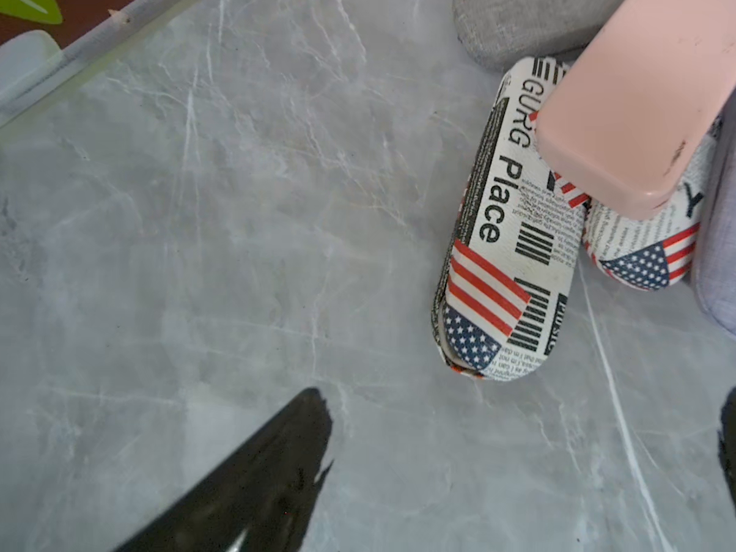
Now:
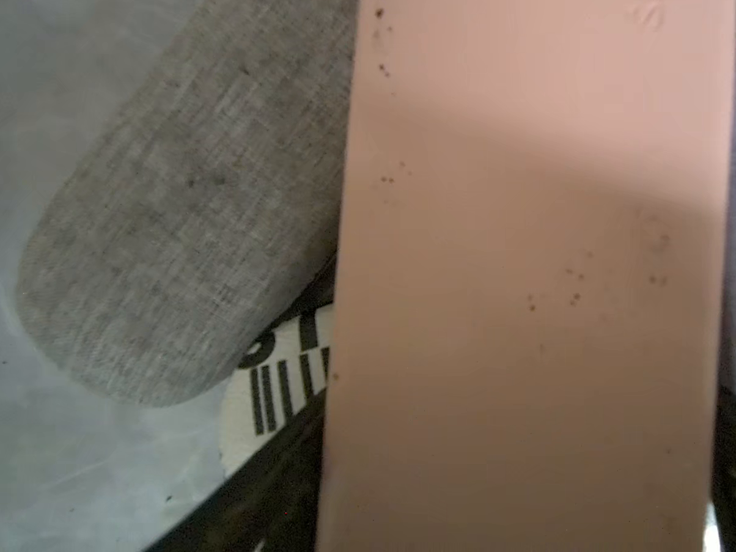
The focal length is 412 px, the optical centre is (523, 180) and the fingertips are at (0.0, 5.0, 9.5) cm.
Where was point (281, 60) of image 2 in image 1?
out of view
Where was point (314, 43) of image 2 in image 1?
out of view
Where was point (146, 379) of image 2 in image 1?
[492, 33]
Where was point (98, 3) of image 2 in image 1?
out of view
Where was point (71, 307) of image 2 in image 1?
out of view
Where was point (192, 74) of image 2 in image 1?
out of view
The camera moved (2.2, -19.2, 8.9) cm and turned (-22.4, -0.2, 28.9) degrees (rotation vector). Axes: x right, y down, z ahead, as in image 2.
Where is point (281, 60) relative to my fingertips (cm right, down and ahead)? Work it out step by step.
Match in image 1: out of view, so can't triangulate
Depth by eye ≈ 10.1 cm
Right of the camera = (x - centre x) × depth / focal length = (281 - 523) × 10.1 / 412 = -5.9 cm
Down from the camera = (y - centre y) × depth / focal length = (60 - 180) × 10.1 / 412 = -2.9 cm
Offset = (right, down, depth) - fingertips = (-5.9, -2.9, 10.1) - (0.0, 5.0, 9.5) = (-5.9, -7.9, 0.6) cm
Would the fingertips close on that exact spot? no
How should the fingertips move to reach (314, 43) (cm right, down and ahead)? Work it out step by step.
Match in image 1: out of view, so can't triangulate
Depth by eye ≈ 10.2 cm
Right of the camera ≈ -5.2 cm
Down from the camera ≈ -3.2 cm
Offset = (right, down, depth) - fingertips = (-5.2, -3.2, 10.2) - (0.0, 5.0, 9.5) = (-5.2, -8.2, 0.7) cm
Would the fingertips close on that exact spot? no
